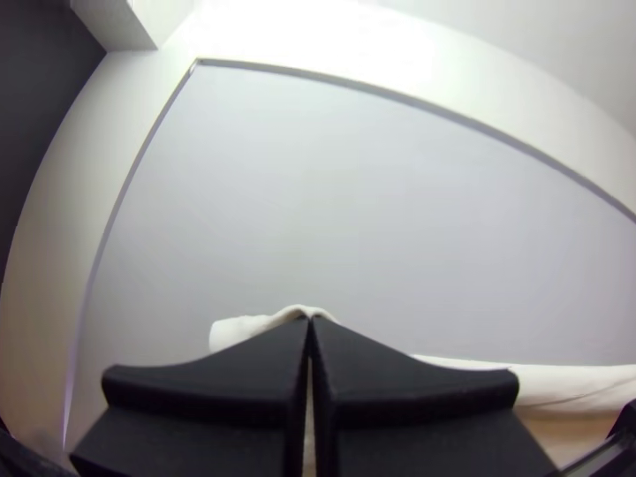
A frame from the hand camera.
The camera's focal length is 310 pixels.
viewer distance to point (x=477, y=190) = 0.665 m
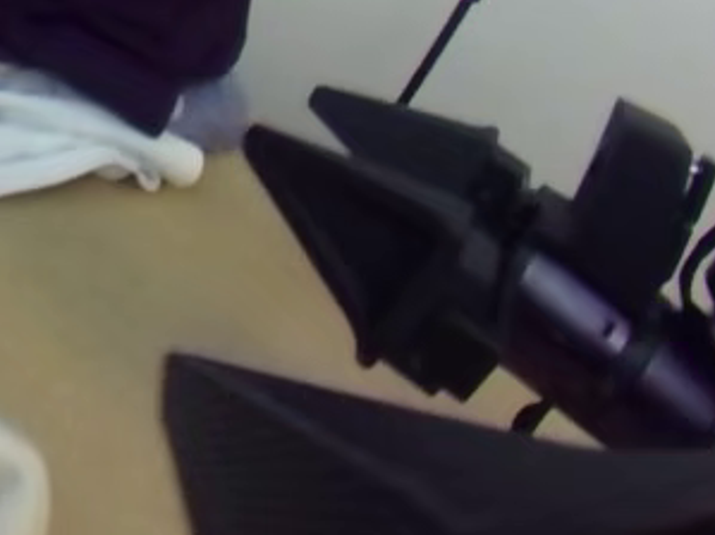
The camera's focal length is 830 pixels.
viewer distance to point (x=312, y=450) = 0.075 m
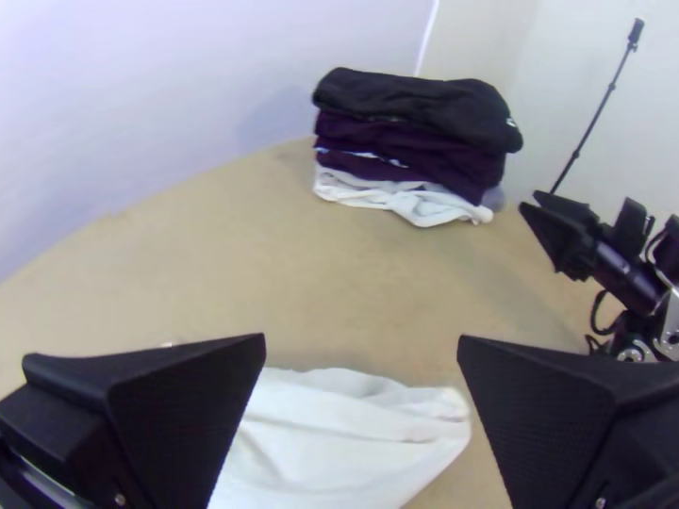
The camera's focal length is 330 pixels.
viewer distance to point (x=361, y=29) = 0.674 m
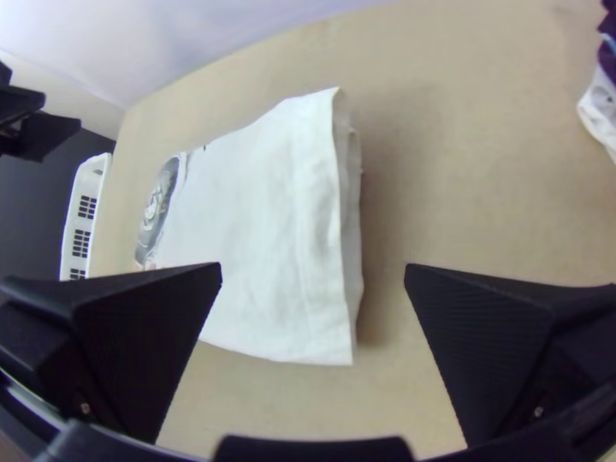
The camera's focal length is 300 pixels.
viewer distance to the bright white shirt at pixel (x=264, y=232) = 0.211 m
